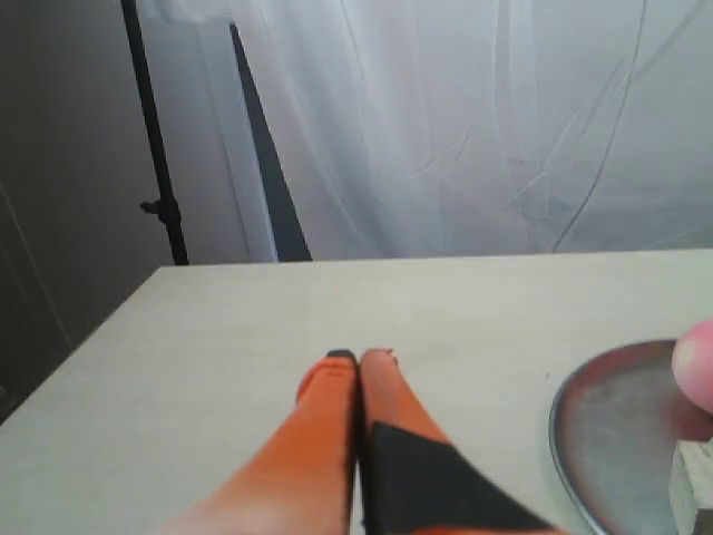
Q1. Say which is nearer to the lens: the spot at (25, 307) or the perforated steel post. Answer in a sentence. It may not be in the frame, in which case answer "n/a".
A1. n/a

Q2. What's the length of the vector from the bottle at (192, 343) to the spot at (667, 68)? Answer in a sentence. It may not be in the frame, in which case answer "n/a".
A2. n/a

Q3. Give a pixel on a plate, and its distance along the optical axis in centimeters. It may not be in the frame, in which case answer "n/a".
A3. (612, 414), 44cm

